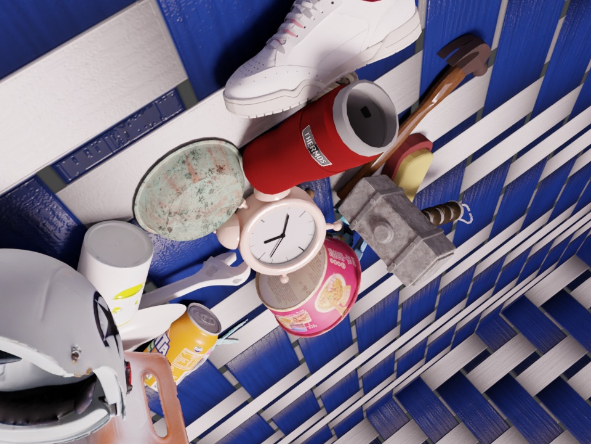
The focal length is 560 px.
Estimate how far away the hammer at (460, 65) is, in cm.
89.9
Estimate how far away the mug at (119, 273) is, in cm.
67.9
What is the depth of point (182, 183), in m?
0.689
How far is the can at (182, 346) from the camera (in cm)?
91.9
